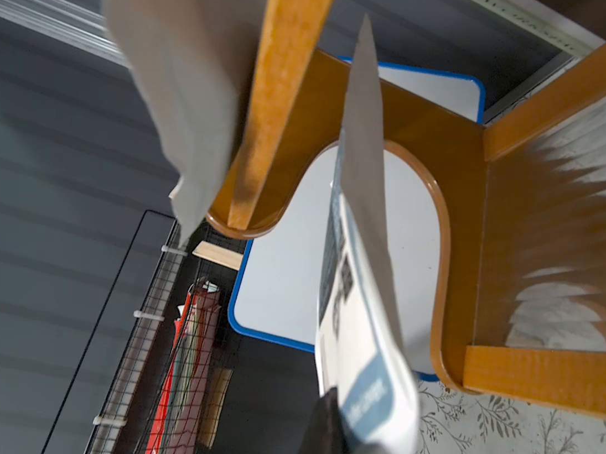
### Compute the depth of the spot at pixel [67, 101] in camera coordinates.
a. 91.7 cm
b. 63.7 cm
b.

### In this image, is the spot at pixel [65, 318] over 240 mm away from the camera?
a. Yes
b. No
a.

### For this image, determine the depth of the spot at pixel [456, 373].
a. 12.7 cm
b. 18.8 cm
b.

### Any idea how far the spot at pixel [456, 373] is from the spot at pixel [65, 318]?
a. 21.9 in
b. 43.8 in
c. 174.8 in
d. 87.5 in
a.

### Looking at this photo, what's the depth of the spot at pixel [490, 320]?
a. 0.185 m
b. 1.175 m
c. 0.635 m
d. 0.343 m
a.

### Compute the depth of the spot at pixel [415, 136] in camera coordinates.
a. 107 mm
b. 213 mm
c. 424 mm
b.

